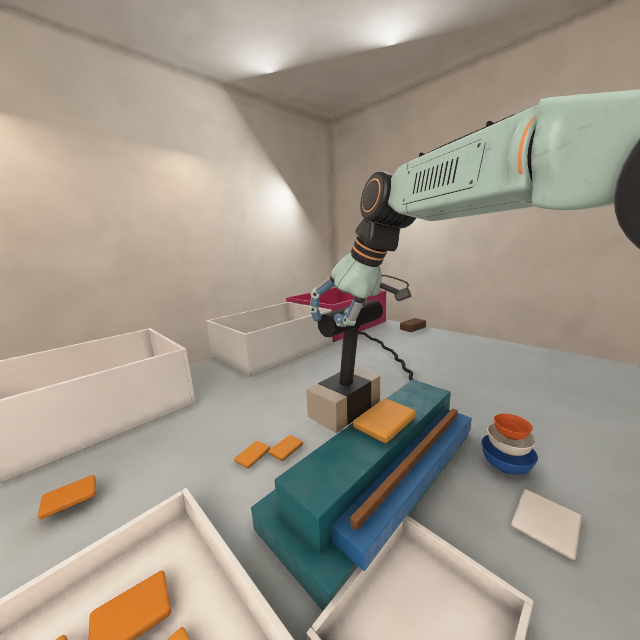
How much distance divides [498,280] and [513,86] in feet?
4.504

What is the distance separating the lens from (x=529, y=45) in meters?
1.957

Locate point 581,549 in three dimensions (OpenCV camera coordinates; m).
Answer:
(0.487, 0.427, 0.541)

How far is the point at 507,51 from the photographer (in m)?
2.042

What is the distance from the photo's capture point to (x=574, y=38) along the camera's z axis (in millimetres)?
1809

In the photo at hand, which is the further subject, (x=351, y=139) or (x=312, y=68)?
(x=351, y=139)

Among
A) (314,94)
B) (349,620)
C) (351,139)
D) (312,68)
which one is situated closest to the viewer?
(349,620)

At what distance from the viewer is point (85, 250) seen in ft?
6.291

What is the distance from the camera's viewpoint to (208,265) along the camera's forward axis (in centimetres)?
251.4

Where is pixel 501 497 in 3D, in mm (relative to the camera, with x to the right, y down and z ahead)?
(409, 400, 655)

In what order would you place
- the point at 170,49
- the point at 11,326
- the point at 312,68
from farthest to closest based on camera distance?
the point at 312,68
the point at 170,49
the point at 11,326

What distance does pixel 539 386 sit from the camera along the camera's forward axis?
3.651 feet

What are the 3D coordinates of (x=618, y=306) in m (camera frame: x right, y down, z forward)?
(1.979, -0.090, 1.929)

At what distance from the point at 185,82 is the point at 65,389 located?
2406 mm

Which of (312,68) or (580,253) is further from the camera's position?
(312,68)

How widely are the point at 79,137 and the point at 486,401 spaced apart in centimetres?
264.6

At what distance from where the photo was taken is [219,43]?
188.2 cm

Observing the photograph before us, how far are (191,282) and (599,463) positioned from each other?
8.379 ft

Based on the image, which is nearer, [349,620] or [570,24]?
[349,620]

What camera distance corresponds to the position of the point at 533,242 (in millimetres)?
2172

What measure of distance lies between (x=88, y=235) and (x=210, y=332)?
3.992 ft

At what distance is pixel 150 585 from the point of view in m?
0.484

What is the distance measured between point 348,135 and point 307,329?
2571 millimetres
